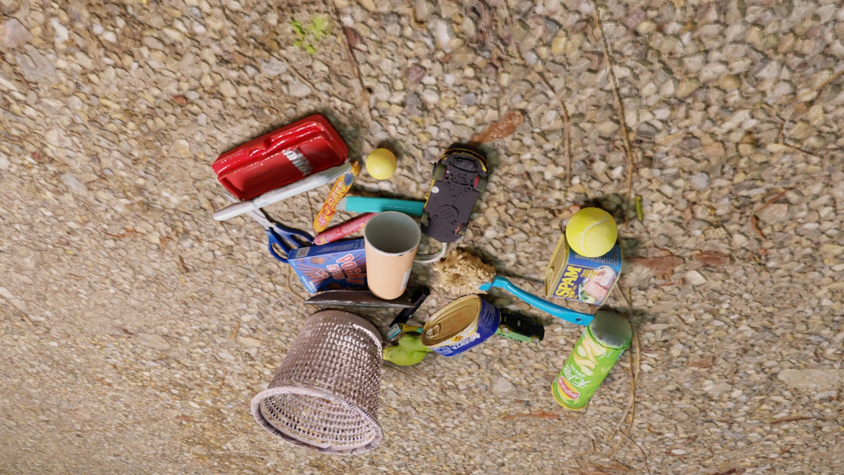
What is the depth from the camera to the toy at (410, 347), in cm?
111.5
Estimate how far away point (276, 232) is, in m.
0.937
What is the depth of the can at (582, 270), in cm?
85.8
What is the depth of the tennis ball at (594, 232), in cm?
79.3
